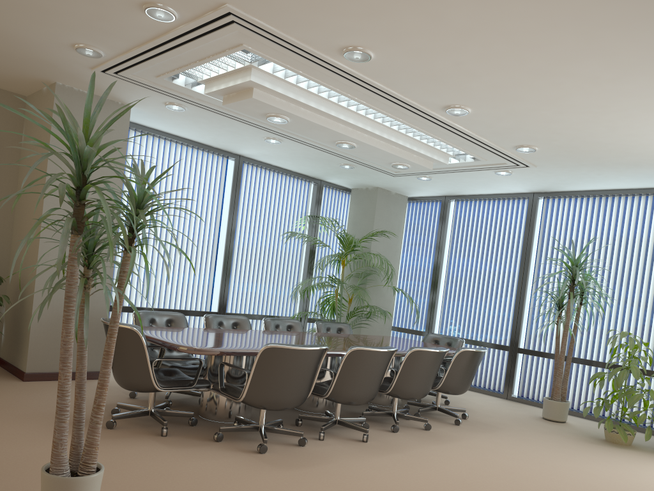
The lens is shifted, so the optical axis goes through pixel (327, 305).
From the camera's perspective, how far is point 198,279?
795 cm

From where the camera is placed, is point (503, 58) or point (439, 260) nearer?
point (503, 58)

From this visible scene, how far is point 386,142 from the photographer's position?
607cm

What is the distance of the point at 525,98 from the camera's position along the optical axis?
4586mm

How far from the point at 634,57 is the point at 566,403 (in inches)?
174

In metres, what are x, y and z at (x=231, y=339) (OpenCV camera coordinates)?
(-0.86, 0.31, 5.06)

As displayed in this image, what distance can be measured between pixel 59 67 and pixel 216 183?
2.92 m

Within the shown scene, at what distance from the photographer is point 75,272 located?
2.32 meters

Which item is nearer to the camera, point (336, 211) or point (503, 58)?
point (503, 58)

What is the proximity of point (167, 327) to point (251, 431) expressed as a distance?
1.42 metres

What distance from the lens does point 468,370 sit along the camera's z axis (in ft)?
20.1

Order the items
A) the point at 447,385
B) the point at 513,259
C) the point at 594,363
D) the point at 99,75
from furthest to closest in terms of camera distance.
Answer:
the point at 513,259 > the point at 594,363 > the point at 447,385 > the point at 99,75

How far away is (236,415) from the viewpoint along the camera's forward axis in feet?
16.8

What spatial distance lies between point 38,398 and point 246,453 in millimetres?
2216

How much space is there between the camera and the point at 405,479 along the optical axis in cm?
411

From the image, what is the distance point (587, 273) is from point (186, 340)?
17.1 ft

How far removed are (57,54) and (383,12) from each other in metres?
3.05

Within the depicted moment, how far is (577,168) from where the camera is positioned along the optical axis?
656cm

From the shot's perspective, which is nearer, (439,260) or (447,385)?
(447,385)

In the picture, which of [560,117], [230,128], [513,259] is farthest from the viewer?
[513,259]

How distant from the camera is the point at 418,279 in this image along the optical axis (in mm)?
9730

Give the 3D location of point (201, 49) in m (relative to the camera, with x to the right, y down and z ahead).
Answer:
(-0.98, -1.99, 4.39)

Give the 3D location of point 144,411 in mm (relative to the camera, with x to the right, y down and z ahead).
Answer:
(-1515, 879, 4679)
